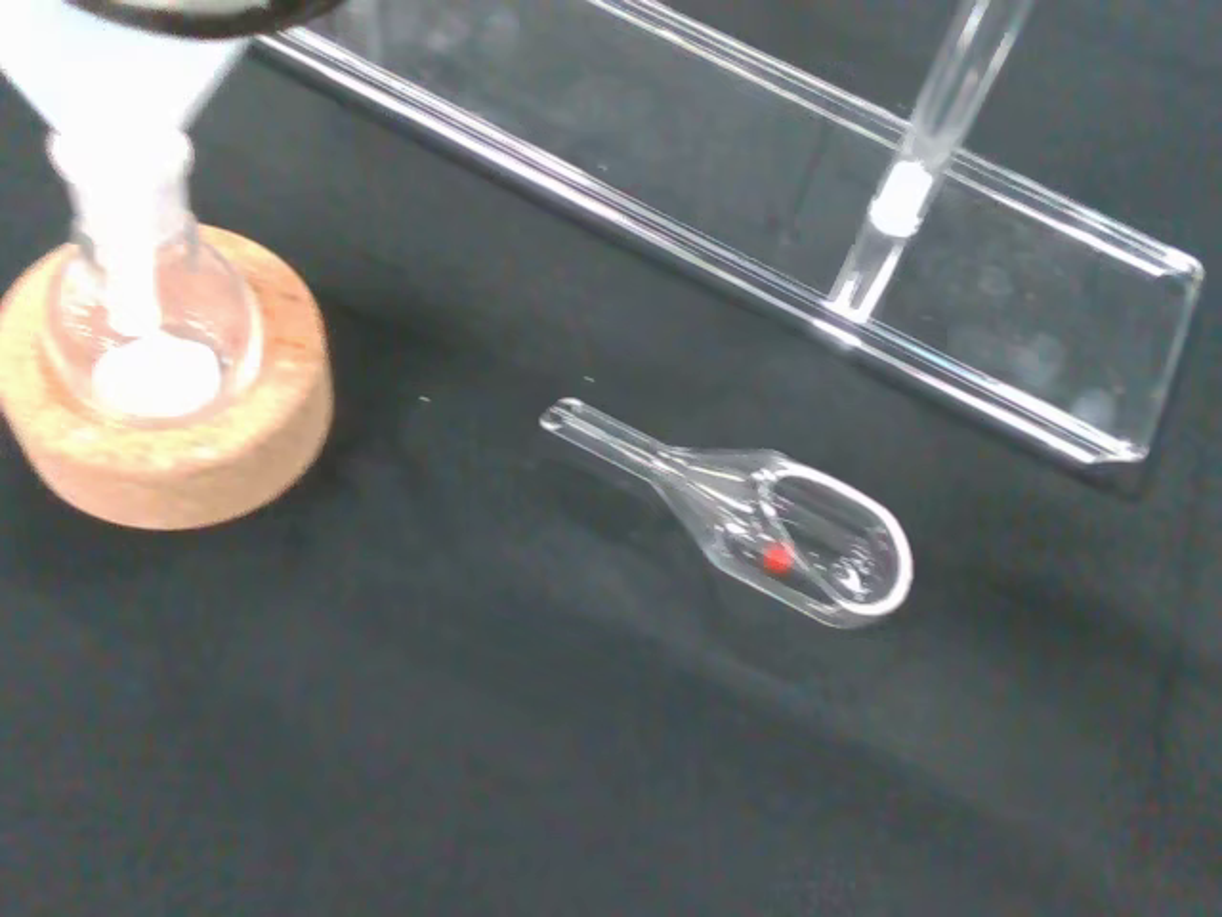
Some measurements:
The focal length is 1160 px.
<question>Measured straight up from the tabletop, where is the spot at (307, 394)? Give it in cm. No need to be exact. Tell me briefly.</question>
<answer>Its height is 3 centimeters.</answer>
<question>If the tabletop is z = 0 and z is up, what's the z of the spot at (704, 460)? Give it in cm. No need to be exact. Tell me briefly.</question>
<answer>Its height is 2 centimeters.</answer>
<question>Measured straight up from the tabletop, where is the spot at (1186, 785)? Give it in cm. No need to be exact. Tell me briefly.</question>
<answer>It's 0 centimeters up.</answer>
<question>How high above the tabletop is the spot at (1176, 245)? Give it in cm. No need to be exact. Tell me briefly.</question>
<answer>It's 0 centimeters up.</answer>
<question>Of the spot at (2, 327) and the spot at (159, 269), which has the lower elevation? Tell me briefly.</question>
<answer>The spot at (2, 327) is lower.</answer>
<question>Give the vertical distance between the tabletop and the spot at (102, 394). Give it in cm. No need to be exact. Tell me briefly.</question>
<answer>Its height is 3 centimeters.</answer>
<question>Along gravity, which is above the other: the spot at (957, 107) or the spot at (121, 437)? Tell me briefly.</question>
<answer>The spot at (957, 107) is higher.</answer>
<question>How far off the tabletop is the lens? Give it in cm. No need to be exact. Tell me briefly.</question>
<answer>It's 28 centimeters up.</answer>
